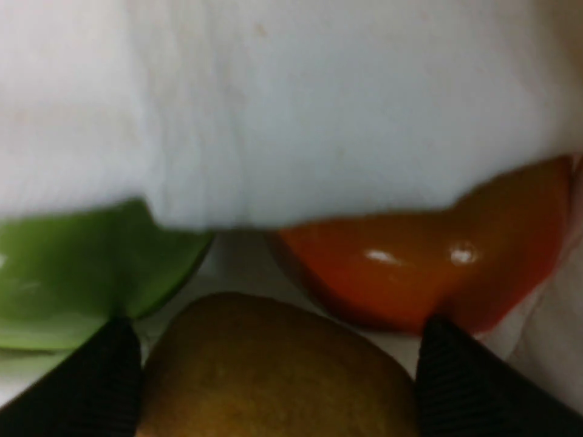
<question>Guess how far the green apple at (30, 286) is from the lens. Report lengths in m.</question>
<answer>0.101 m</answer>
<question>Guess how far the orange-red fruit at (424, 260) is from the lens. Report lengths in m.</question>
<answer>0.108 m</answer>
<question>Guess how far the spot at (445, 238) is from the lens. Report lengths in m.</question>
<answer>0.108 m</answer>
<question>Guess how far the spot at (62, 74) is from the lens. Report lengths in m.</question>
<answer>0.092 m</answer>
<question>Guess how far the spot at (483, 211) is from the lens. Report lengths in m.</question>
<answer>0.109 m</answer>
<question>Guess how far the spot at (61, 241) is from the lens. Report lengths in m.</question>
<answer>0.100 m</answer>
